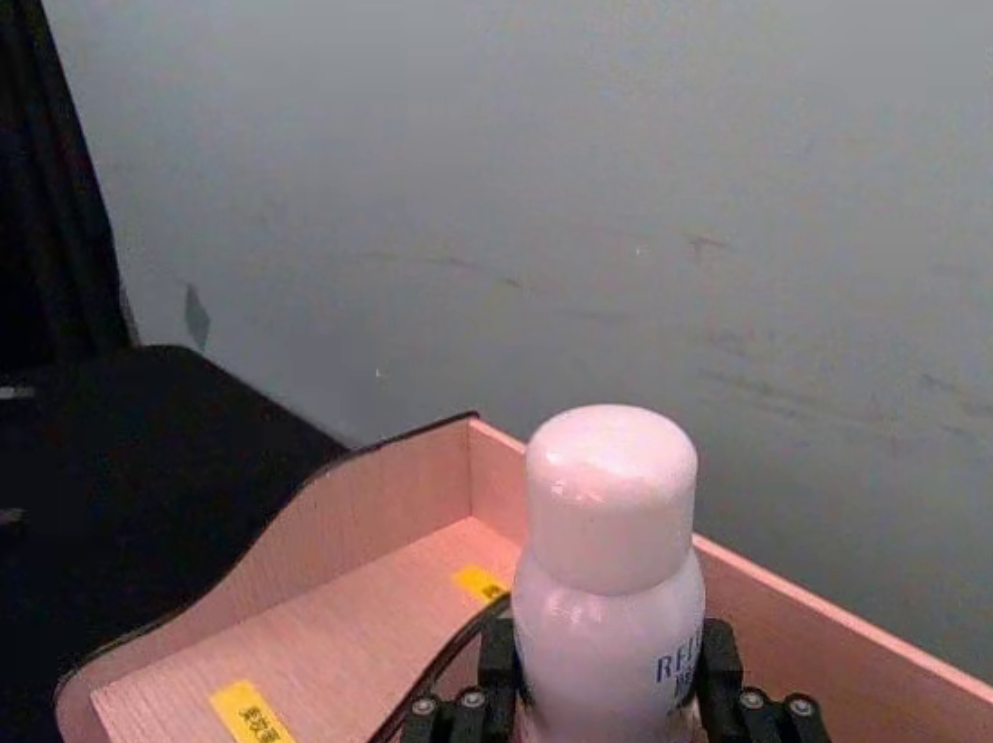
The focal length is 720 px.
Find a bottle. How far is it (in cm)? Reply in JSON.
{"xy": [614, 566], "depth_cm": 12.6}
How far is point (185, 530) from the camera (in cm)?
48.7
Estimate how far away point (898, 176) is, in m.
0.252
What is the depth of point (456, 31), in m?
0.371
